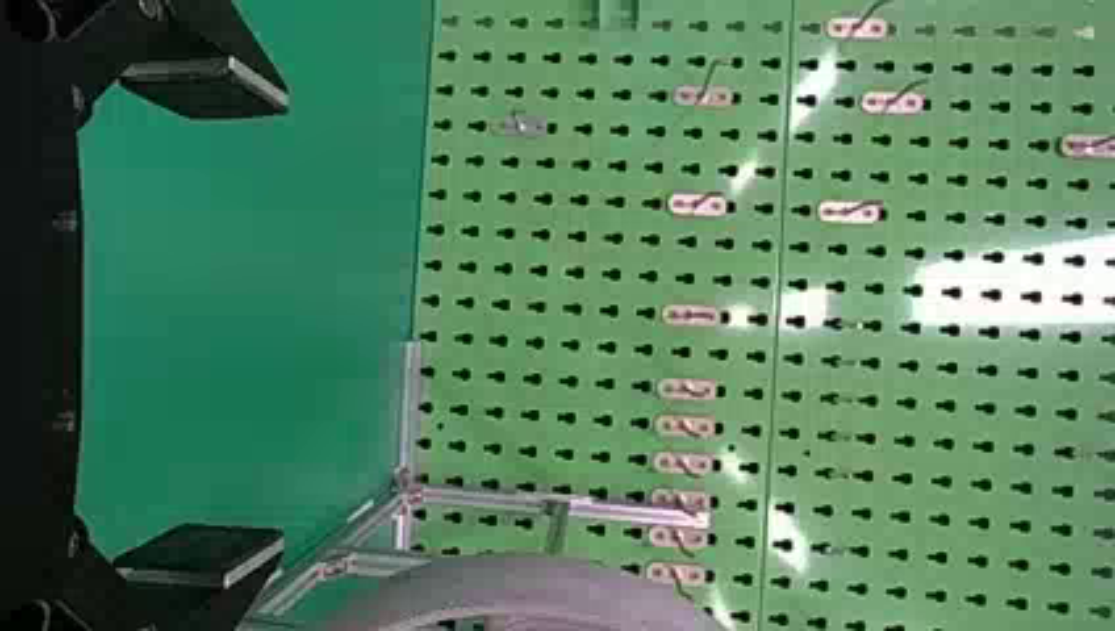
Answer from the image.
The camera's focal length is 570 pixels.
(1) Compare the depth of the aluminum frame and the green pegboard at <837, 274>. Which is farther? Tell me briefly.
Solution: The green pegboard.
